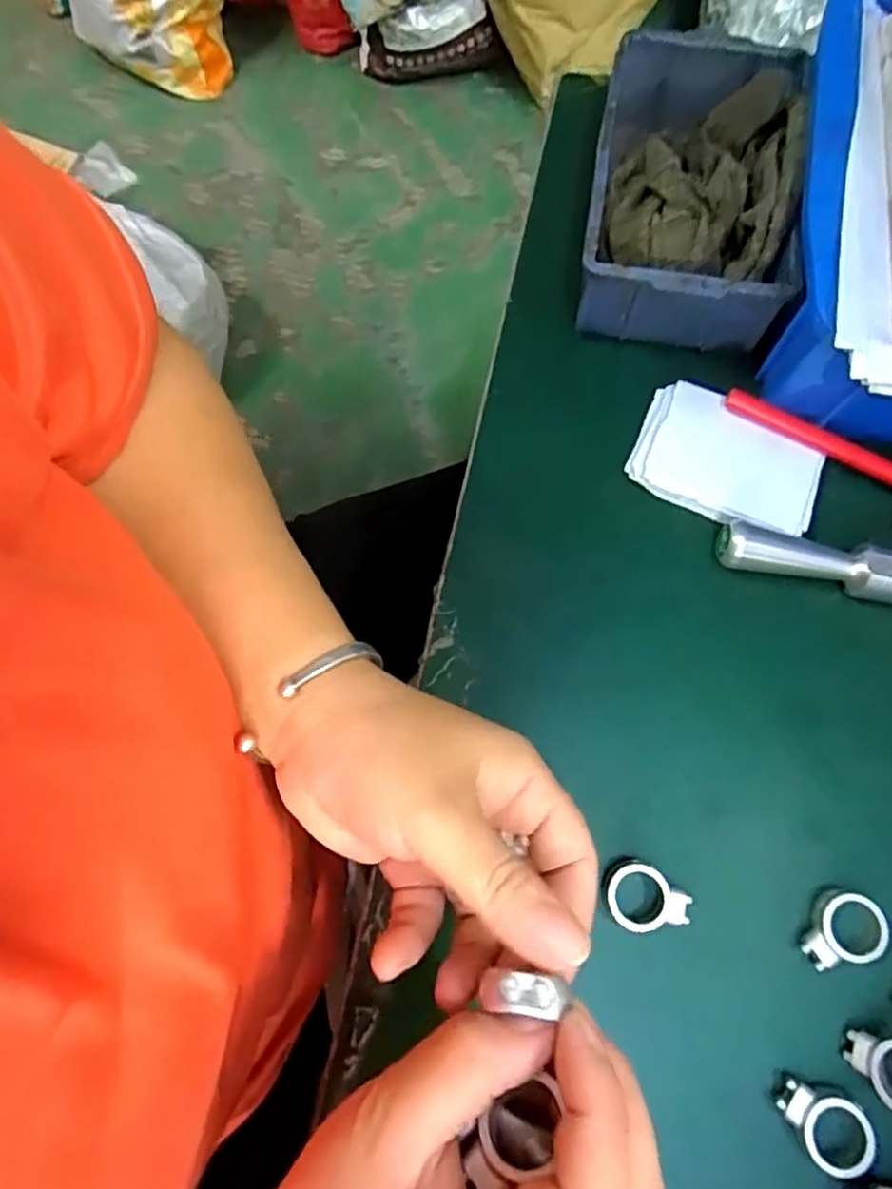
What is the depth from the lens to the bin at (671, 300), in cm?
32.1
